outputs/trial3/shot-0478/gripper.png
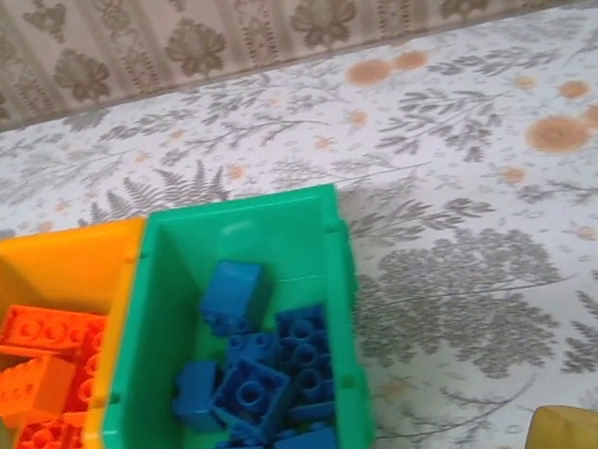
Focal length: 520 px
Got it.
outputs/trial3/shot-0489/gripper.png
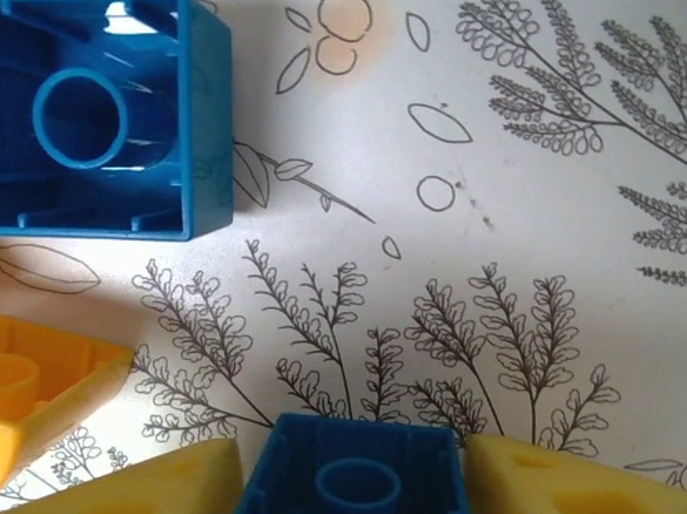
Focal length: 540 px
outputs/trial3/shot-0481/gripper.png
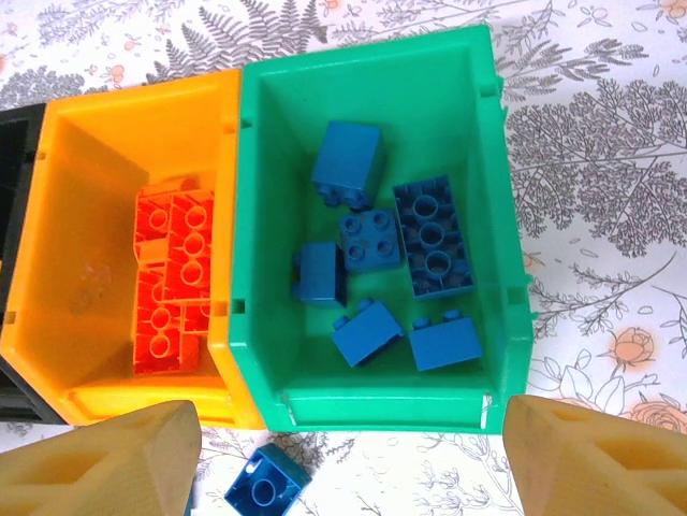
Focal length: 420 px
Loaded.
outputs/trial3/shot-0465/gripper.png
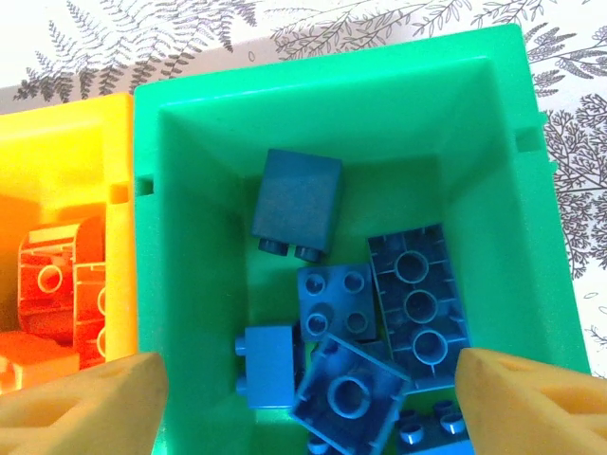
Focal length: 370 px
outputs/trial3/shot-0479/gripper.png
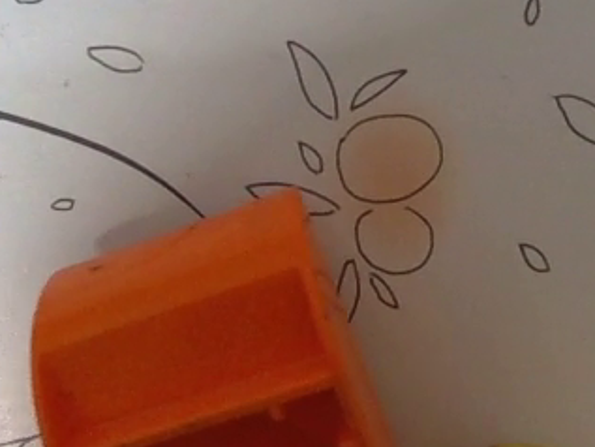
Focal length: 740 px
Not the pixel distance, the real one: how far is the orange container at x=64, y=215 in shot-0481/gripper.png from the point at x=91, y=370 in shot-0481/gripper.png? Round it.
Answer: about 0.09 m
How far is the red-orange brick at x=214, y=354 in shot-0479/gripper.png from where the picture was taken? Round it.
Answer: about 0.07 m
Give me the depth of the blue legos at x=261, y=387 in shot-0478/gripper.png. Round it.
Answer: about 0.27 m
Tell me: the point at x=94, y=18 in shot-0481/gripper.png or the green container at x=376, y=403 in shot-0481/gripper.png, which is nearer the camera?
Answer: the green container at x=376, y=403 in shot-0481/gripper.png
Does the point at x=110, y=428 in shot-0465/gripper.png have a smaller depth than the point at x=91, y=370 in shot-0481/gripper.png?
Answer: yes
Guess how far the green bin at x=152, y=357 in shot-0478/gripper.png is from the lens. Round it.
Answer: about 0.28 m
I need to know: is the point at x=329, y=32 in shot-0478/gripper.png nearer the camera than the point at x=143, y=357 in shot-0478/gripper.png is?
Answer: no
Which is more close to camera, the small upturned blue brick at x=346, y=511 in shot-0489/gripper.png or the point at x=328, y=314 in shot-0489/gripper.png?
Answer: the small upturned blue brick at x=346, y=511 in shot-0489/gripper.png
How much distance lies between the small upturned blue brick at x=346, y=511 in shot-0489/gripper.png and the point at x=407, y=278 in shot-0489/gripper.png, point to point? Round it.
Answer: about 0.04 m
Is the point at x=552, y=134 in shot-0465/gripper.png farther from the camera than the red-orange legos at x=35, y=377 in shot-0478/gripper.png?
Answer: no
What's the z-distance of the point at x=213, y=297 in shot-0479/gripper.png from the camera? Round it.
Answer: about 0.07 m
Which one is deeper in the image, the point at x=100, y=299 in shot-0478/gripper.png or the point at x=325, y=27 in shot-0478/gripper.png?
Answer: the point at x=325, y=27 in shot-0478/gripper.png
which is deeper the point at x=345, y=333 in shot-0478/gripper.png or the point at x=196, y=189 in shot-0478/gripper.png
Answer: the point at x=196, y=189 in shot-0478/gripper.png
